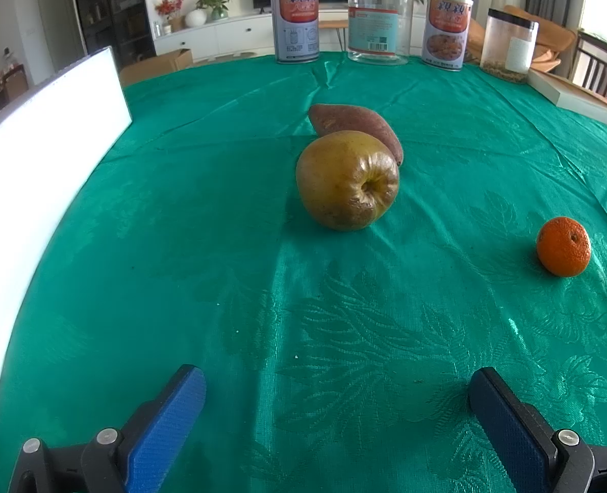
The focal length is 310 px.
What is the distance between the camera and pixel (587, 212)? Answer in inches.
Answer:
About 6 inches.
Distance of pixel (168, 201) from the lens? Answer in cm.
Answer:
About 19 centimeters.
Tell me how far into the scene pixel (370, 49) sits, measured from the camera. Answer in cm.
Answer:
About 35 centimeters.
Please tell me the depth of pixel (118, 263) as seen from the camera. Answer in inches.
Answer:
About 6 inches.
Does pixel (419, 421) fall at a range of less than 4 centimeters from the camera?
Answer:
No.
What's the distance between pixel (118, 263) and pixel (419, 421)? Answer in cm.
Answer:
About 17 centimeters.
